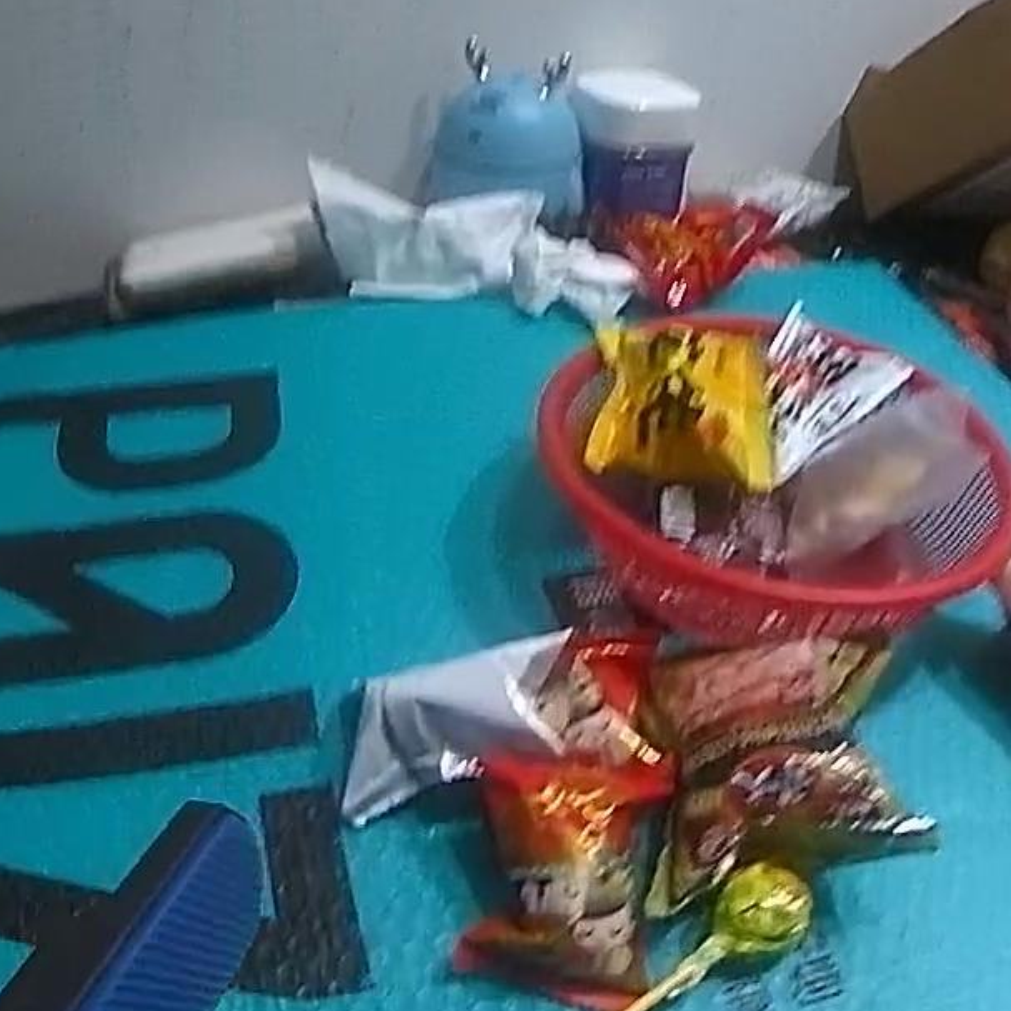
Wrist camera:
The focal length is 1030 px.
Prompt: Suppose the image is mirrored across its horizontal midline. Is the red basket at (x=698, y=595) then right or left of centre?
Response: Right.

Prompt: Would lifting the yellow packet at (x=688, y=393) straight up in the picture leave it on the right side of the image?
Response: Yes.

